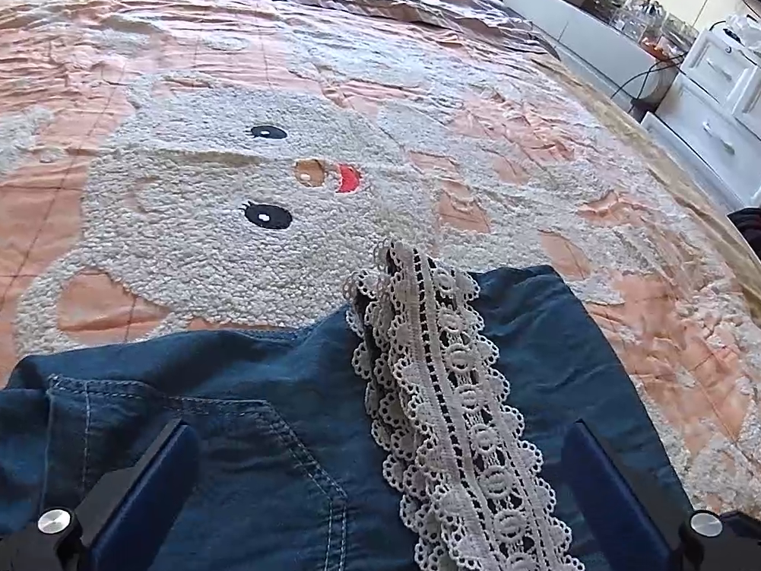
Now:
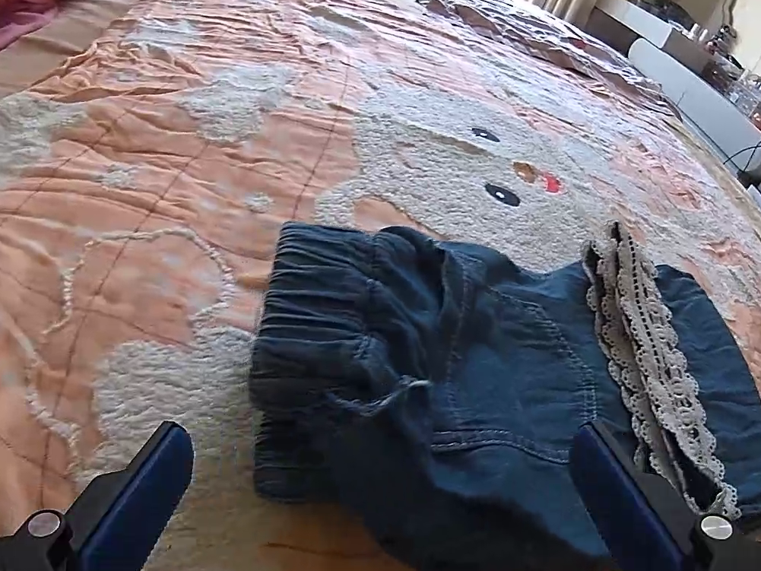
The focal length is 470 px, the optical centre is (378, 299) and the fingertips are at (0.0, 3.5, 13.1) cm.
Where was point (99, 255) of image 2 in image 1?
out of view
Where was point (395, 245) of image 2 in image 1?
out of view
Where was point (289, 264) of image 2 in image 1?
out of view
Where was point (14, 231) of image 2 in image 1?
out of view
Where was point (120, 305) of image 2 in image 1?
out of view
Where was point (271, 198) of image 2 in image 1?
out of view
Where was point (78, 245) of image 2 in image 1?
out of view
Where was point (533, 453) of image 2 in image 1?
out of view
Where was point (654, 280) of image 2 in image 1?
[469, 306]
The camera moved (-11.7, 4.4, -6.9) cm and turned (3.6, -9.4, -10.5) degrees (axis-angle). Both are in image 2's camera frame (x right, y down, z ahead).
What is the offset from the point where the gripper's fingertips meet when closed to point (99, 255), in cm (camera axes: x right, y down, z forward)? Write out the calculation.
Match in image 1: out of view, so can't triangulate
Estimated depth ≈ 20.8 cm
Right of the camera ≈ -14.2 cm
Down from the camera ≈ -2.3 cm
Offset = (right, down, depth) − fingertips = (-14.2, -2.3, 20.8) − (0.0, 3.5, 13.1) = (-14.2, -5.8, 7.7) cm
Between the fingers? no
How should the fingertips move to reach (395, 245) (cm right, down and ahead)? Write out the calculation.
Match in image 1: out of view, so can't triangulate
Estimated depth ≈ 19.5 cm
Right of the camera = (x − centre x) × depth ÷ focal length = (395 − 378) × 19.5 ÷ 470 = 0.7 cm
Down from the camera = (y − centre y) × depth ÷ focal length = (245 − 299) × 19.5 ÷ 470 = -2.2 cm
Offset = (right, down, depth) − fingertips = (0.7, -2.2, 19.5) − (0.0, 3.5, 13.1) = (0.7, -5.7, 6.4) cm
Between the fingers? no
